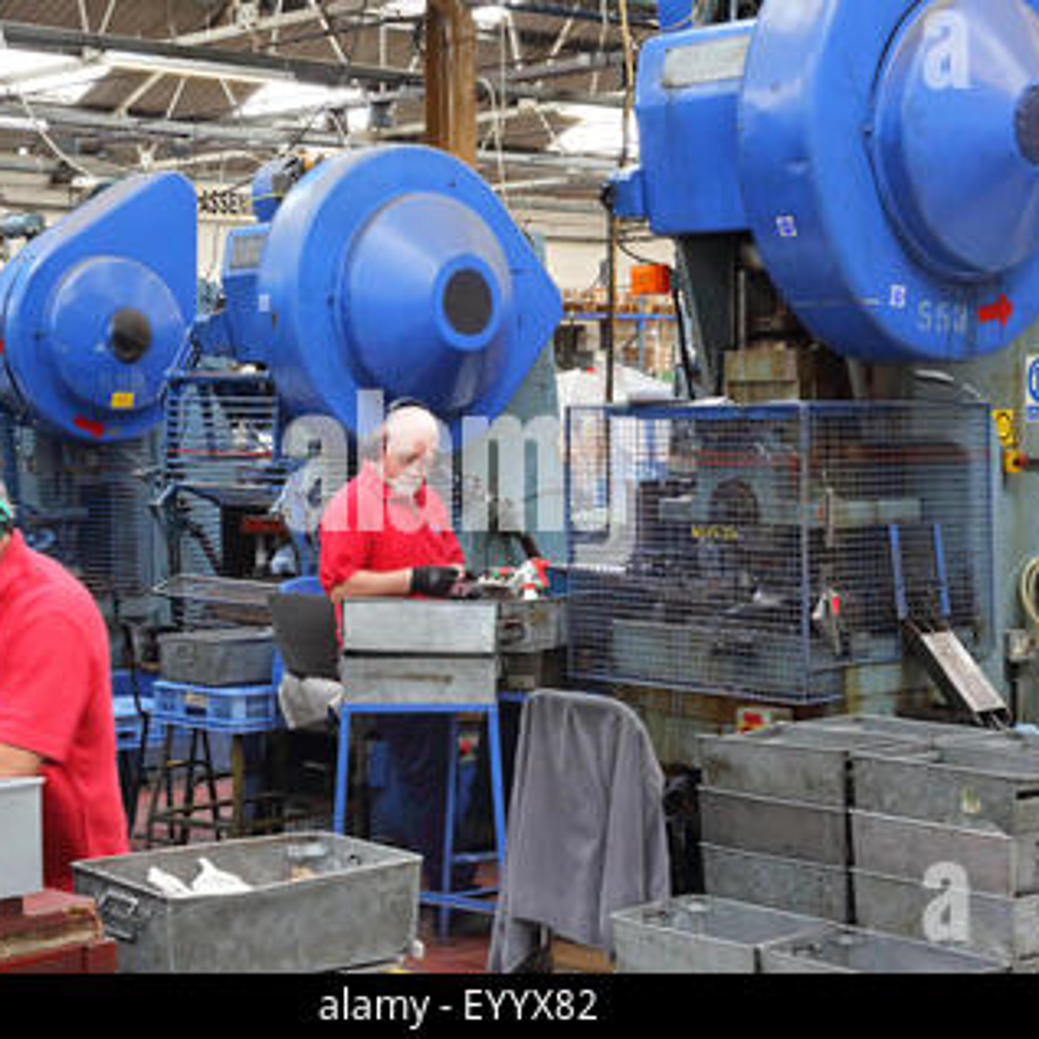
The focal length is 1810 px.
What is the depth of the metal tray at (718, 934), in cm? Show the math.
Endpoints: (611, 927), (824, 927)
Physical span ~ 40.5 cm
Span in the image = 824 - 611 = 213 px
Distance from the camera = focal length * physical span / span in the image = 1810 * 40.5 / 213 = 344.2 cm
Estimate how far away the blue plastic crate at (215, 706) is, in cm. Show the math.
Endpoints: (151, 704), (277, 710)
Physical span ~ 39.5 cm
Span in the image = sqrt((277 - 151)**2 + (710 - 704)**2) = 126 px
Distance from the camera = focal length * physical span / span in the image = 1810 * 39.5 / 126 = 567.4 cm
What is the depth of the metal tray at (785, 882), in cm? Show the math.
Endpoints: (702, 866), (850, 897)
Physical span ~ 30.8 cm
Span in the image = sqrt((850 - 702)**2 + (897 - 866)**2) = 151 px
Distance from the camera = focal length * physical span / span in the image = 1810 * 30.8 / 151 = 369.2 cm
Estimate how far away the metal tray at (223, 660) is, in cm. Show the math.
Endpoints: (158, 661), (275, 654)
Physical span ~ 36.9 cm
Span in the image = sqrt((275 - 158)**2 + (661 - 654)**2) = 117 px
Distance from the camera = focal length * physical span / span in the image = 1810 * 36.9 / 117 = 570.8 cm
